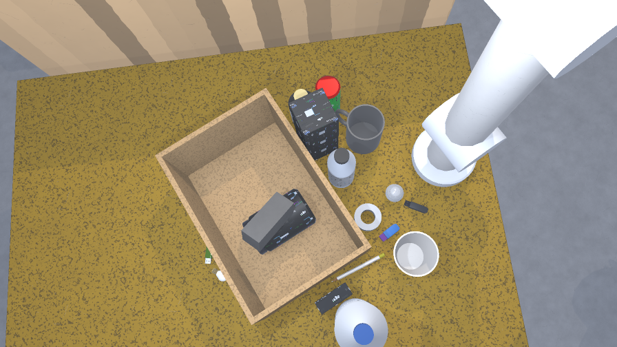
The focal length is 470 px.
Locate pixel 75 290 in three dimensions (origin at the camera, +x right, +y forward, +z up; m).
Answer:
(-0.522, 1.047, -0.261)

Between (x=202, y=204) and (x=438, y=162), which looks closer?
(x=438, y=162)

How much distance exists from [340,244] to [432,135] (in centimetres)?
31.6

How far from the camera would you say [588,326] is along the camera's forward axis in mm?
1759

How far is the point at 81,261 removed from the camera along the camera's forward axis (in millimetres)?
1061

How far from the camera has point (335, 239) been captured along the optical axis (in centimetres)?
103.5

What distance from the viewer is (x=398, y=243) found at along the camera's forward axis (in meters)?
0.961

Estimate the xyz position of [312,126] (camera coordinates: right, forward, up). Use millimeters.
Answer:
(7, 887, 90)

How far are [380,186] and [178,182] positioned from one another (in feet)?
1.447

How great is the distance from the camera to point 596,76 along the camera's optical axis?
1.986 m

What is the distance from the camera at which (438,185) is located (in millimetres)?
1041

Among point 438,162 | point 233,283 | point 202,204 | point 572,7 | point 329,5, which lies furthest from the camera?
point 329,5

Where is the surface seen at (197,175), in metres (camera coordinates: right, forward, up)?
(-0.258, 1.089, -0.004)

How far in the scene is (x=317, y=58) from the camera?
1.143 metres

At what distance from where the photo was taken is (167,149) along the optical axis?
3.055ft

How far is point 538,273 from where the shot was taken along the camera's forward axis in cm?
181.3

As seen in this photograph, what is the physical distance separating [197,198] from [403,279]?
484 millimetres

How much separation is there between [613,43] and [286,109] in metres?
1.687

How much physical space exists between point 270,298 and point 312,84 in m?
0.508

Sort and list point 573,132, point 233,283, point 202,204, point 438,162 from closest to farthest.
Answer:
point 233,283, point 438,162, point 202,204, point 573,132

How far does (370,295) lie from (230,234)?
0.336m

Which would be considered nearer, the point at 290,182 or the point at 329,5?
the point at 290,182
